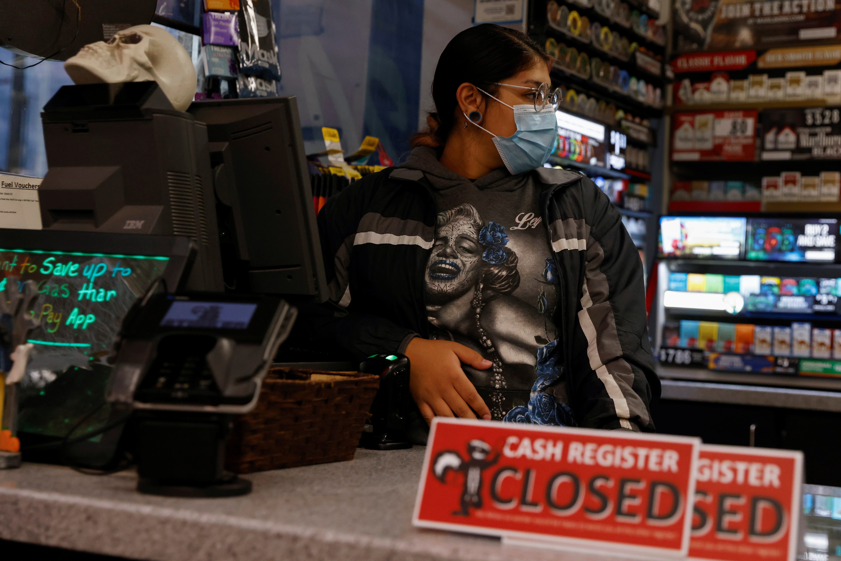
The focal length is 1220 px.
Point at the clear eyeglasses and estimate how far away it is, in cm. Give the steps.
Location: (539, 95)
Edges: (489, 82), (558, 101)
Size in pixels = √((558 − 489)² + (101 − 82)²) = 72 px
Real size ≈ 11.2 cm
Depth = focal length × real size ÷ size in pixels = 1220 × 11.2 ÷ 72 = 189.8 cm
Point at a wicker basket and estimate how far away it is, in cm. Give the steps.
Location: (301, 420)
Edges: (225, 458), (378, 384)
Size in pixels = √((378 − 225)² + (458 − 384)²) = 170 px
Real size ≈ 18.2 cm
Depth = focal length × real size ÷ size in pixels = 1220 × 18.2 ÷ 170 = 130.6 cm
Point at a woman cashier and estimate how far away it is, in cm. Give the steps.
Location: (491, 260)
Edges: (441, 58), (552, 421)
Size in pixels = √((552 − 441)² + (421 − 58)²) = 380 px
Real size ≈ 54.4 cm
Depth = focal length × real size ÷ size in pixels = 1220 × 54.4 ÷ 380 = 174.7 cm
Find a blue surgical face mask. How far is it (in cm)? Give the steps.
Location: (526, 137)
Edges: (510, 171), (547, 103)
Size in pixels = √((547 − 510)² + (171 − 103)²) = 77 px
Real size ≈ 11.8 cm
Depth = focal length × real size ÷ size in pixels = 1220 × 11.8 ÷ 77 = 187.0 cm
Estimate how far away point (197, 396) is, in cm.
114.0
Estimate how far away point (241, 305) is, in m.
1.195
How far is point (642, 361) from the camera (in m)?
1.654
